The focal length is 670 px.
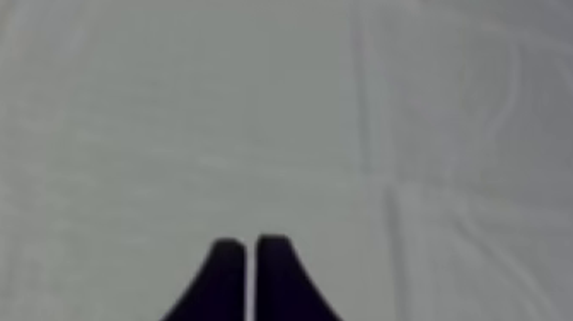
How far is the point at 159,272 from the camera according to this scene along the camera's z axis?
290 mm

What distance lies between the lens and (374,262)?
0.326 metres

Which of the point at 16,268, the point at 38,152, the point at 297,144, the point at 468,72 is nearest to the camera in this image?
the point at 16,268

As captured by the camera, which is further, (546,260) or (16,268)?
(546,260)

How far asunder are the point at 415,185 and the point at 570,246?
0.102 m

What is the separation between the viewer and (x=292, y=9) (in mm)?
440

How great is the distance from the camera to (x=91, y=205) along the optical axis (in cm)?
30.6

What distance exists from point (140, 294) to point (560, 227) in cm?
24.3

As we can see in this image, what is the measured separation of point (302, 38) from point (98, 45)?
130 mm

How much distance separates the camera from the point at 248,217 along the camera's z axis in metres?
0.323

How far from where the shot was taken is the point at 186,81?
374 mm

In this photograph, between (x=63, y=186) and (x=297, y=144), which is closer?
(x=63, y=186)

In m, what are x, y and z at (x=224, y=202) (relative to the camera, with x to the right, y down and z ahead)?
(-0.031, 0.021, 0.326)

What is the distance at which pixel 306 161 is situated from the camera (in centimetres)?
35.8

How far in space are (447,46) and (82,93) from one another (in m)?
0.252

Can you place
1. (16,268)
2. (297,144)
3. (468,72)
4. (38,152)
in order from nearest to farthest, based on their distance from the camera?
(16,268) → (38,152) → (297,144) → (468,72)

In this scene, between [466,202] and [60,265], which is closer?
[60,265]

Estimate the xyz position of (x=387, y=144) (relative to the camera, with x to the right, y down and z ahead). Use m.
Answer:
(0.059, -0.009, 0.382)

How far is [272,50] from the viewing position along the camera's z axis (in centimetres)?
40.9

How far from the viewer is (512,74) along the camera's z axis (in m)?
0.453

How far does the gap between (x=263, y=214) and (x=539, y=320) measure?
0.155 meters

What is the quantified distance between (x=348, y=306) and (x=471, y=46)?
0.240m

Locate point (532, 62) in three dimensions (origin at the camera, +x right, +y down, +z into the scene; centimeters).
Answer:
(18.5, -7.2, 47.0)
